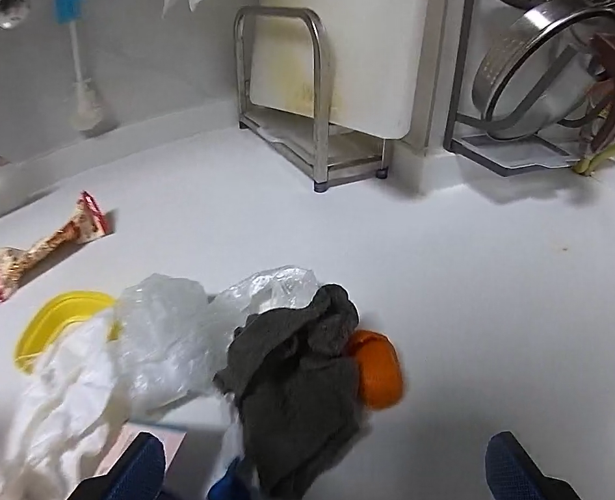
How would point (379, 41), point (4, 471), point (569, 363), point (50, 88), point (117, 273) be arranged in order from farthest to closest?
point (50, 88), point (117, 273), point (379, 41), point (569, 363), point (4, 471)

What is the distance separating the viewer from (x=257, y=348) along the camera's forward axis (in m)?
0.166

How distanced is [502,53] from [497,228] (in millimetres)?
159

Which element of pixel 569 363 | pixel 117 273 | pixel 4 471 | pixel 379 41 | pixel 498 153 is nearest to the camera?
pixel 4 471

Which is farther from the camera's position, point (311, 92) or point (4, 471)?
point (311, 92)

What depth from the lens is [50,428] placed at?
153mm

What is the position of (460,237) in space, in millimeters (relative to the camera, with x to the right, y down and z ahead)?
(128, -14, 322)

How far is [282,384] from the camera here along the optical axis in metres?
0.170

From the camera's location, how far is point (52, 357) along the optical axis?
18.5 cm

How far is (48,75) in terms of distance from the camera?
0.372 m

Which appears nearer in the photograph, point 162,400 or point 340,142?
point 162,400

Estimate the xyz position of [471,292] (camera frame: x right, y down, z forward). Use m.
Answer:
(0.117, 0.027, 0.267)

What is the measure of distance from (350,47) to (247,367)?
0.251 m

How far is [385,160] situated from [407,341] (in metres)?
0.216

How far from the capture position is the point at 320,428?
16.2 centimetres

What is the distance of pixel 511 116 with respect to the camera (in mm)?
294

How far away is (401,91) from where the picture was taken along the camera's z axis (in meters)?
0.262

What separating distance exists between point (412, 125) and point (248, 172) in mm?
171

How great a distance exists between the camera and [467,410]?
19.2 centimetres

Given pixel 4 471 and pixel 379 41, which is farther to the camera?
pixel 379 41

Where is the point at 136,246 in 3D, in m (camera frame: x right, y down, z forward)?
(-0.142, -0.008, 0.315)

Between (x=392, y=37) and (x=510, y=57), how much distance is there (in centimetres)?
9.6

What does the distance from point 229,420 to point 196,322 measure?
2.19 inches
